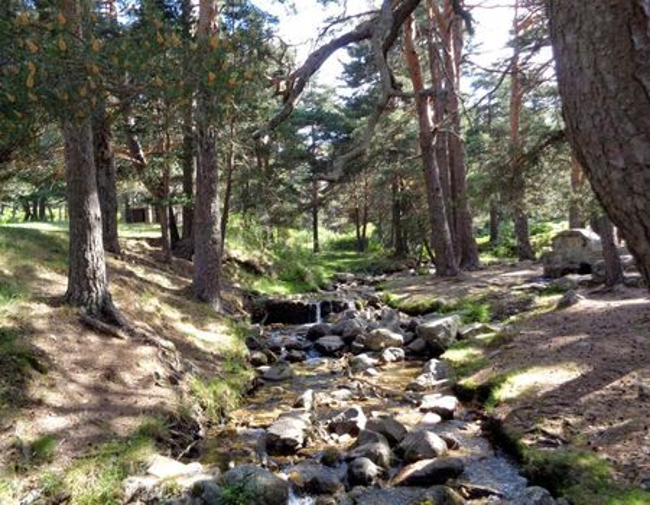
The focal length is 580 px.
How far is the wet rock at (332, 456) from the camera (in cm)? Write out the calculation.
Edge pixels: (320, 456), (342, 456)
Actual size: about 24.2 cm
Size in the image = 342 - 320 = 22 px
Depth = focal length * actual size / size in the image = 580 * 24.2 / 22 = 638.0 cm
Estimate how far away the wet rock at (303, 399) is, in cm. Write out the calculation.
Edge pixels: (308, 388), (308, 411)
Actual size: about 32.2 cm
Size in the image = 411 - 388 = 23 px
Depth = focal length * actual size / size in the image = 580 * 32.2 / 23 = 812.0 cm
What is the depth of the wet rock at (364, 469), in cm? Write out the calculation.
Edge pixels: (346, 471), (382, 471)
Actual size: about 36.2 cm
Size in the image = 382 - 346 = 36 px
Depth = focal length * actual size / size in the image = 580 * 36.2 / 36 = 583.2 cm
